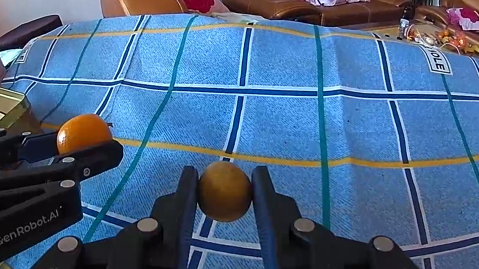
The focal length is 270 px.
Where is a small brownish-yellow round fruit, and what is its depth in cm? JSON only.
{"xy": [225, 191], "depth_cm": 10.1}
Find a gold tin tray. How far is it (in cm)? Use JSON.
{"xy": [18, 119], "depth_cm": 20.9}
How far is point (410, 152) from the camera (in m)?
0.187
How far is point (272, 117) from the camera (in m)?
0.243
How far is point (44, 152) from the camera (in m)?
0.153
